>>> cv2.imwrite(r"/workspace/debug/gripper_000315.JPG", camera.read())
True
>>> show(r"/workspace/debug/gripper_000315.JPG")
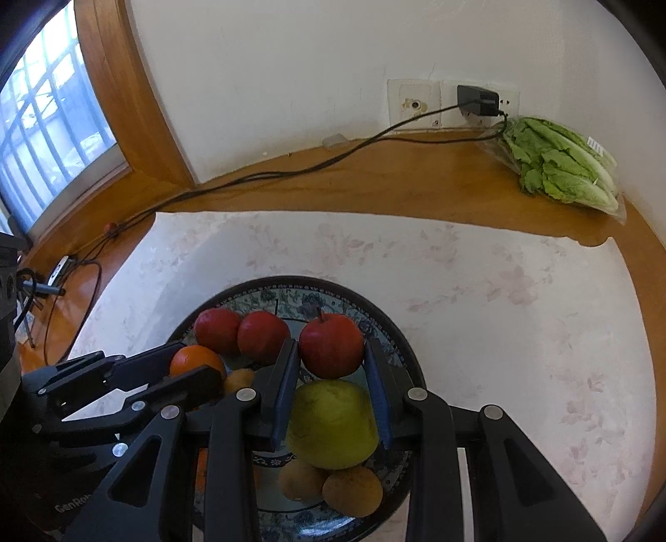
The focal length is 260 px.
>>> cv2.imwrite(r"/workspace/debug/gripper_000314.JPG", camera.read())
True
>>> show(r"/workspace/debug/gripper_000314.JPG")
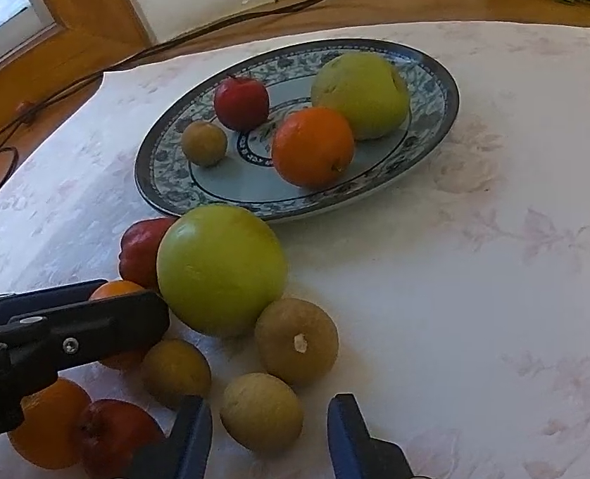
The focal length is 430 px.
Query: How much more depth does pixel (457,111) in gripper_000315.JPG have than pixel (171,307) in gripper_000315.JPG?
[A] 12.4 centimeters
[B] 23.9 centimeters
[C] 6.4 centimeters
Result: A
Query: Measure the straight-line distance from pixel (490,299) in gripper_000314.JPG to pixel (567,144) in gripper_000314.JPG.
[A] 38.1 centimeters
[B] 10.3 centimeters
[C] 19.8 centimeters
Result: B
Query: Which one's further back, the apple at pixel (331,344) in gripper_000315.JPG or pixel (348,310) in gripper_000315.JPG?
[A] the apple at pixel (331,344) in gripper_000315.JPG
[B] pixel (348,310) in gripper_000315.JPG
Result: B
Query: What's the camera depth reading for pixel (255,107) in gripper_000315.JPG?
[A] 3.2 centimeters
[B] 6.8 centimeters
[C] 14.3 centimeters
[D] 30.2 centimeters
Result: D
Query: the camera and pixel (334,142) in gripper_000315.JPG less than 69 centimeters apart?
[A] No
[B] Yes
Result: B
